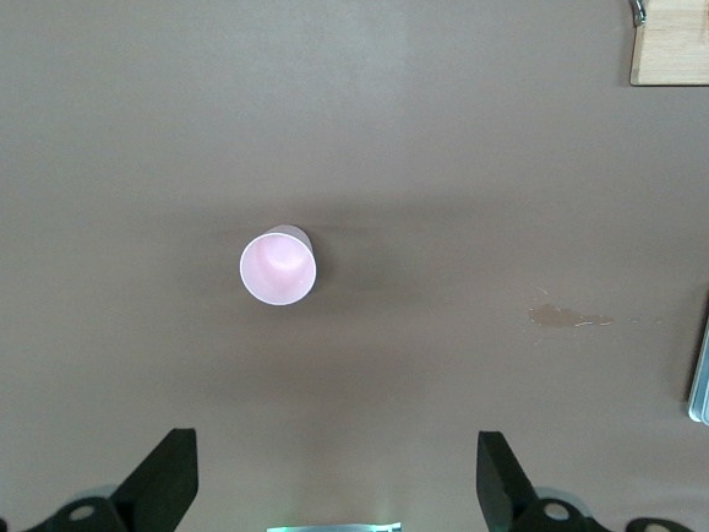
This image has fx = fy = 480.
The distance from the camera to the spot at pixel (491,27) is 49.1 centimetres.
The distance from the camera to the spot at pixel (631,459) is 67.2 centimetres.
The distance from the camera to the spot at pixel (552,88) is 51.2 centimetres.
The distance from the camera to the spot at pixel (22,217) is 53.5 centimetres.
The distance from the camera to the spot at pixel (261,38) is 48.7 centimetres.
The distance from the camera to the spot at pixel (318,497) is 67.1 centimetres.
